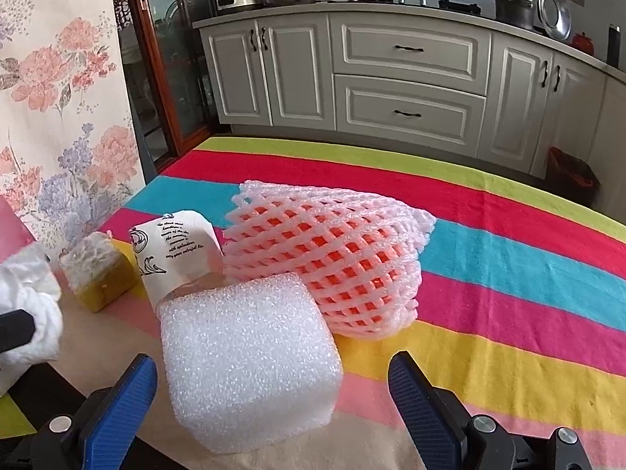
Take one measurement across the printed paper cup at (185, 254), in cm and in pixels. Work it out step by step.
Real size ≈ 5.1 cm
Opposite edges: (140, 273), (218, 242)
Size in pixels = √((218 − 140)² + (273 − 242)²) = 84 px
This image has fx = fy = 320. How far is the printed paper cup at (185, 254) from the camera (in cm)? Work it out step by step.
Depth = focal length × real size ÷ size in pixels = 320 × 5.1 ÷ 84 = 19.4 cm
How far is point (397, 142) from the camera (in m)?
1.44
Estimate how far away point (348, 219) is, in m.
0.14
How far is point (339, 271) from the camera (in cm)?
13.4
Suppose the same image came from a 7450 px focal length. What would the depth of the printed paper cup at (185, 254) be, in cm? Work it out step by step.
Depth = focal length × real size ÷ size in pixels = 7450 × 5.1 ÷ 84 = 452.3 cm
